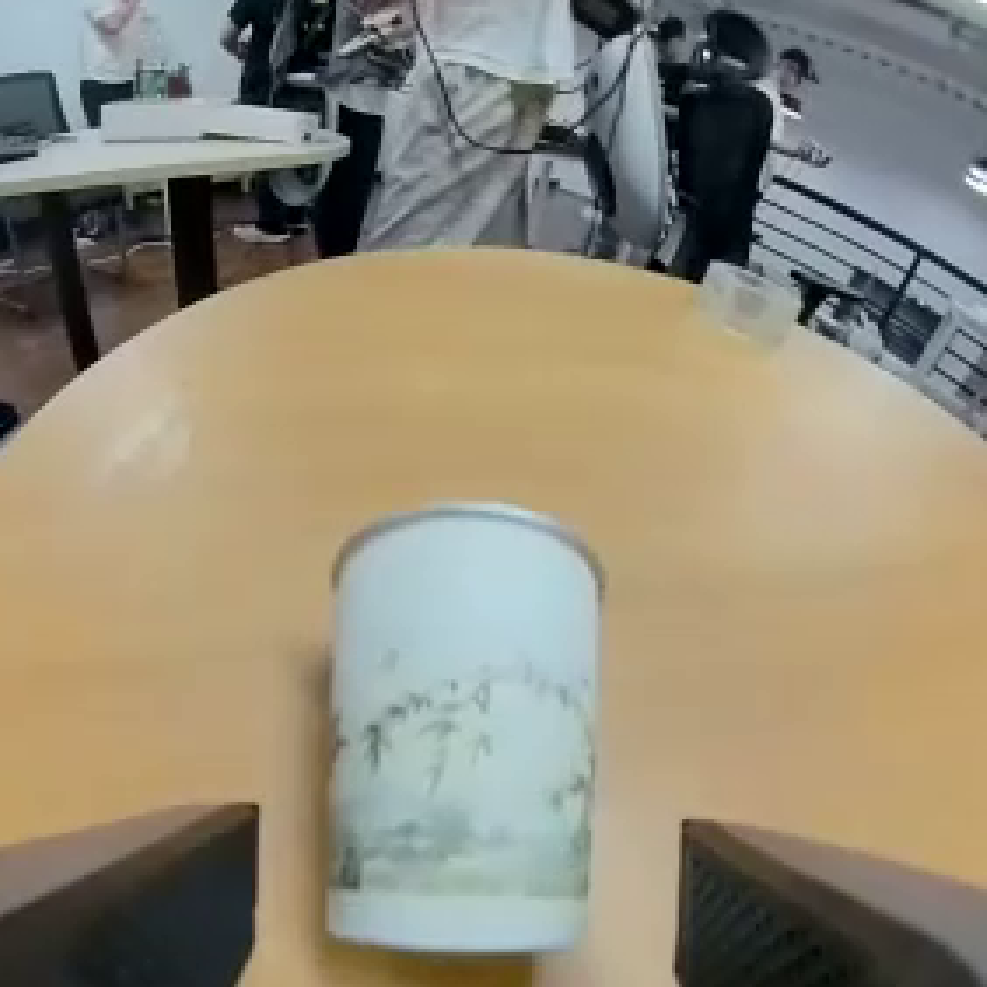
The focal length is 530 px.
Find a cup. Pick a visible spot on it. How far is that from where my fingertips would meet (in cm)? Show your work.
Where the fingertips would meet: pixel (443, 812), depth ≈ 10.7 cm
Cup: pixel (460, 726), depth ≈ 10.1 cm
Ahead = object depth - fingertip depth = 10.1 - 10.7 = -0.6 cm
Right of the fingertips ≈ 0.4 cm
Down from the fingertips ≈ -2.1 cm
Straight-line distance = √(ahead² + right² + down²) = √((-0.6)² + 0.4² + (-2.1)²) = 2.2 cm
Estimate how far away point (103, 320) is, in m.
1.744
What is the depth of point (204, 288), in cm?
116.2
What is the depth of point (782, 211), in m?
3.487
